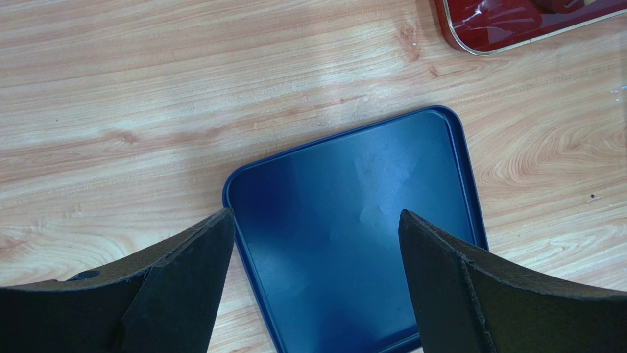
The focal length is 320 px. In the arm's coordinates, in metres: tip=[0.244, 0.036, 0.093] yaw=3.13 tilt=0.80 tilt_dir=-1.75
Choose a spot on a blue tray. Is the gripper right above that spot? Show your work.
Blue tray: at (319, 197)
Going straight down, the gripper lands at: (297, 194)
Offset right in the image ≈ 0.016 m
Offset up in the image ≈ -0.003 m
Image right, in the arm's axes = (cos(yaw), sin(yaw)) = (cos(3.13), sin(3.13)) = (-1.000, 0.012)
Image up, in the arm's axes = (-sin(yaw), cos(yaw)) = (-0.012, -1.000)
Move = offset right × image right + offset up × image up = 0.016 × (-1.000, 0.012) + (-0.003) × (-0.012, -1.000) = (-0.016, 0.003) m
New position = tip + move = (0.244, 0.036) + (-0.016, 0.003) = (0.228, 0.039) m
Length of the move = √((-0.016)² + 0.003²) = 0.016 m
Lined up (within 0.02 m)? 0.016 < 0.02, so yes
